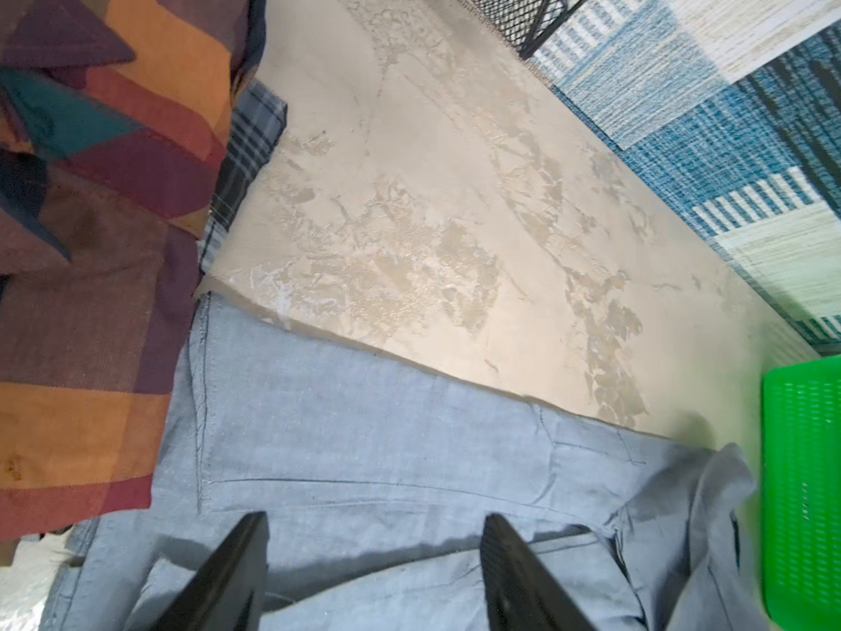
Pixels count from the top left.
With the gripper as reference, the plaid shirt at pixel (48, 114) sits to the left.
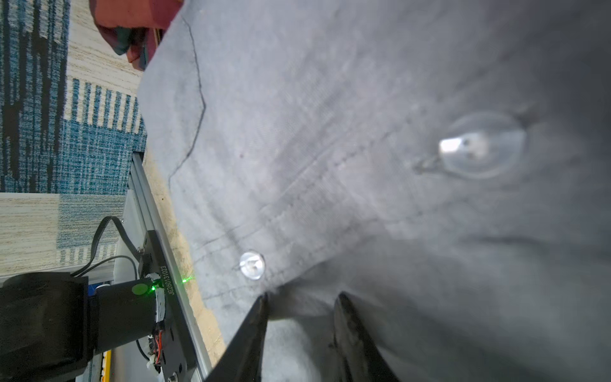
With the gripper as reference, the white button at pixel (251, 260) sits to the left.
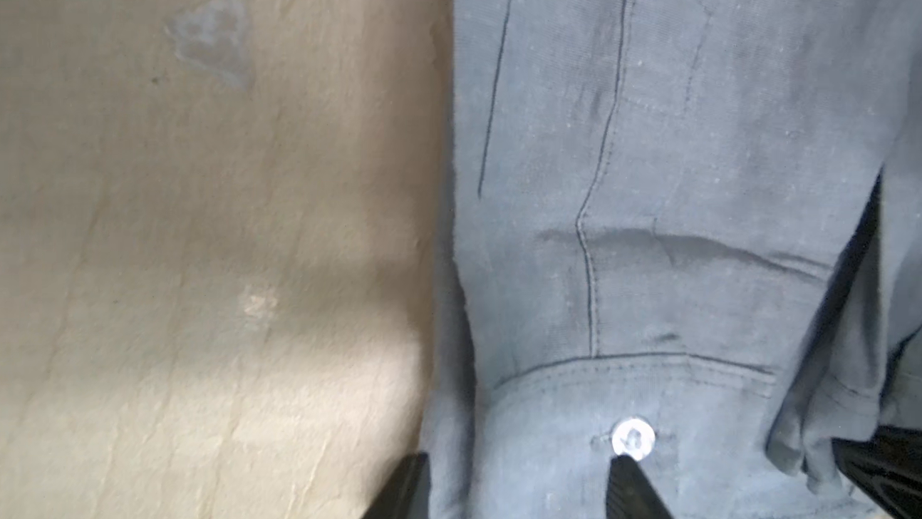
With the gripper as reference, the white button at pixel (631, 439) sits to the right.
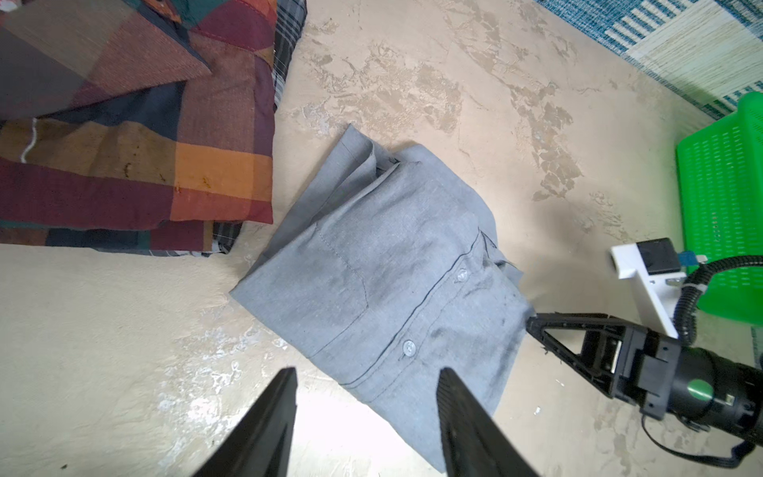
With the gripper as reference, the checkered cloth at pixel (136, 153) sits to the left.
